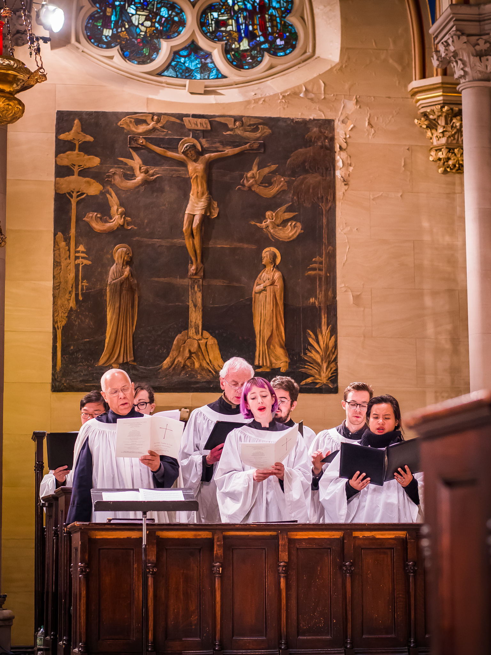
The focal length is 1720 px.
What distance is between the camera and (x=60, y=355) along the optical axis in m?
22.8

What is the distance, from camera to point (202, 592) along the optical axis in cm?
1272

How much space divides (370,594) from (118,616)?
1.98 m

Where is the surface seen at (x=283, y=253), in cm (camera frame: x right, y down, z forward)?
(53, -104, 2417)

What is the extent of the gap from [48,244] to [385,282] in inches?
189

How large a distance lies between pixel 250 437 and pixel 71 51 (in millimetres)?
11468

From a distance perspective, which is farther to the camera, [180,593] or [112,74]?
[112,74]

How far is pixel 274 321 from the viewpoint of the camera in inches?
933

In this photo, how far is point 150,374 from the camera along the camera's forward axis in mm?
23109

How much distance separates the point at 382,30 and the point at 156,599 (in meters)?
14.5

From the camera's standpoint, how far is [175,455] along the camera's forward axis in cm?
1372

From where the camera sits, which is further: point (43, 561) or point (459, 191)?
point (459, 191)

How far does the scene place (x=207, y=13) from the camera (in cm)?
2577

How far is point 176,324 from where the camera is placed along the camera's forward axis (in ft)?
77.0

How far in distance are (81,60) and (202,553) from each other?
12.9 meters

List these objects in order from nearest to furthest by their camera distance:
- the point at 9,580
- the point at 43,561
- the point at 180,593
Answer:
the point at 180,593, the point at 43,561, the point at 9,580

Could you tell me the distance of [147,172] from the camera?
2391 cm

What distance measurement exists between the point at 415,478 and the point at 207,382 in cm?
886

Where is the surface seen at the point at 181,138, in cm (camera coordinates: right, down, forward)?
(-90, -266, 2425)

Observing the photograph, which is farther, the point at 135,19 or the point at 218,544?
the point at 135,19

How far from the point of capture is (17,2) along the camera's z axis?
2294 centimetres

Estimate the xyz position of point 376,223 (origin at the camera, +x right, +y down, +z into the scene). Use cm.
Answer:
(187, -148, 2461)

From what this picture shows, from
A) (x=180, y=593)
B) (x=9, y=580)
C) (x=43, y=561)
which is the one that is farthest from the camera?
(x=9, y=580)
